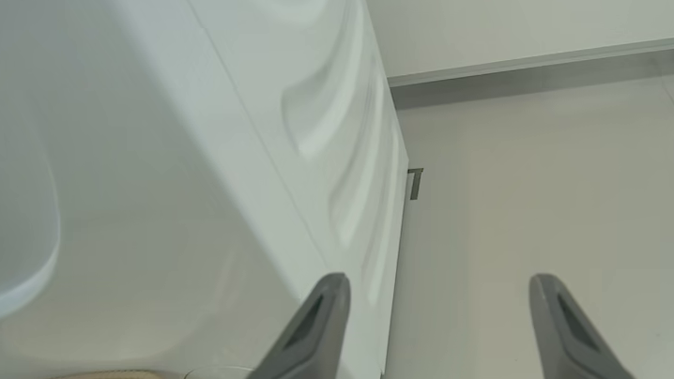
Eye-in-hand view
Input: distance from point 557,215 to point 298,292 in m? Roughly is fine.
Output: 0.38 meters
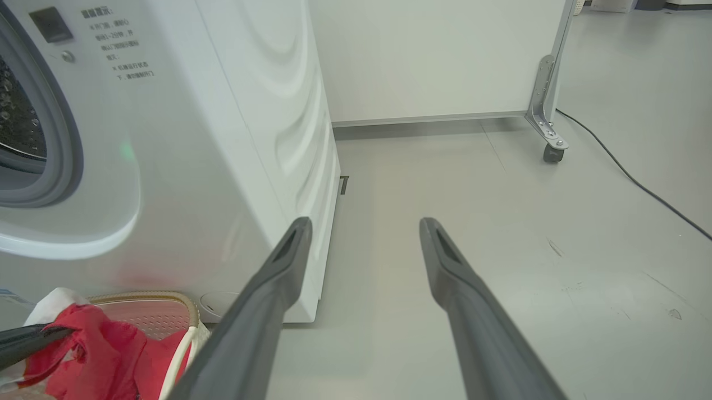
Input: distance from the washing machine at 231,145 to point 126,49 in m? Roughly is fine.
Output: 0.08 meters
